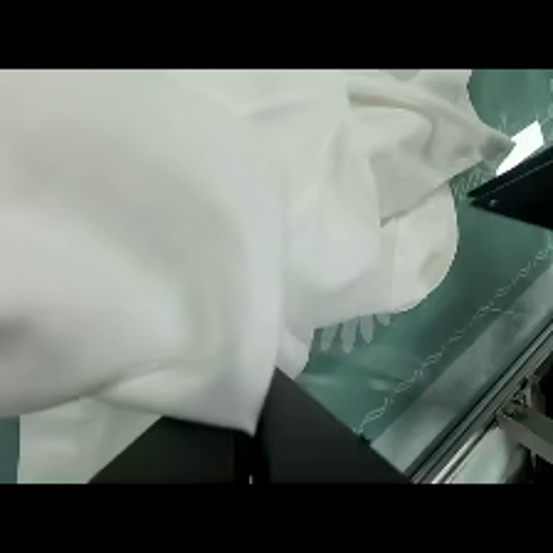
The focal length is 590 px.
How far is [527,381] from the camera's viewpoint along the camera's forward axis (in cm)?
52.4

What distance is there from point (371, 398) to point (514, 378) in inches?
7.51

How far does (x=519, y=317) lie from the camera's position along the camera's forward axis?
518 mm

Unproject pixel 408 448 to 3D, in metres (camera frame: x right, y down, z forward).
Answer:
(0.109, 0.118, 0.431)

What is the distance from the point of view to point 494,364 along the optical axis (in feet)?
1.641

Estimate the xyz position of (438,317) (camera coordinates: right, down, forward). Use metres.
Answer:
(0.131, 0.023, 0.432)

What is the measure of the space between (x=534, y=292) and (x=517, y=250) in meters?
0.057

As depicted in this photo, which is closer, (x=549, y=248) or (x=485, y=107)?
(x=485, y=107)

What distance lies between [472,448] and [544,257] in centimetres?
18.3

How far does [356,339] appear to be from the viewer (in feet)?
1.230

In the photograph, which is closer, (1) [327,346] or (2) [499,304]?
(1) [327,346]

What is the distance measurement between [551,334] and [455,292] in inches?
6.44

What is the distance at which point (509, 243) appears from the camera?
487 millimetres

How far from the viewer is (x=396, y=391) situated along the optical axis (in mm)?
411

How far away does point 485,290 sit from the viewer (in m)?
0.471

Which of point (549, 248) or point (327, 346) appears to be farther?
point (549, 248)

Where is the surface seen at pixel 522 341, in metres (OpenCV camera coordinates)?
(0.235, 0.050, 0.527)

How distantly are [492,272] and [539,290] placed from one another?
3.58 inches

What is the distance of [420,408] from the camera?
434 millimetres

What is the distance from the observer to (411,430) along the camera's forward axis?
42.9 centimetres

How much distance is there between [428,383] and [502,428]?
5.01 inches
